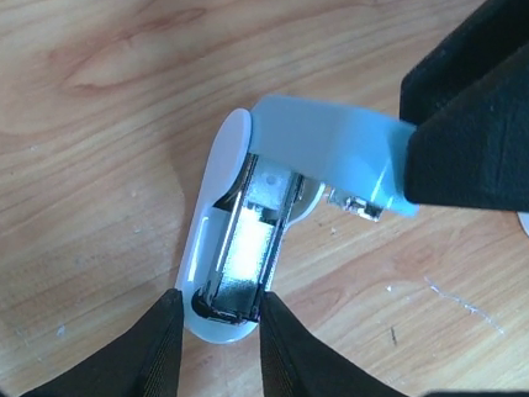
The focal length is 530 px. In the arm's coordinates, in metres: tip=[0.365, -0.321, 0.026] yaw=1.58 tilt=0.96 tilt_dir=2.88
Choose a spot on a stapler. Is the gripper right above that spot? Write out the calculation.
Stapler: at (232, 244)
Where the gripper would land: (219, 302)
Offset right in the picture ≈ 0.001 m
Offset up in the picture ≈ 0.016 m
Picture right, in the arm's axes = (cos(yaw), sin(yaw)) = (cos(1.58), sin(1.58)) = (-0.009, 1.000)
Picture up, in the arm's axes = (-sin(yaw), cos(yaw)) = (-1.000, -0.009)
Move = offset right × picture right + offset up × picture up = 0.001 × (-0.009, 1.000) + 0.016 × (-1.000, -0.009) = (-0.016, 0.001) m
Goal = tip + move = (0.365, -0.321) + (-0.016, 0.001) = (0.349, -0.320) m
Distance to move = √((-0.016)² + 0.001²) = 0.016 m
Lined up (within 0.02 m)? 0.016 < 0.02, so yes
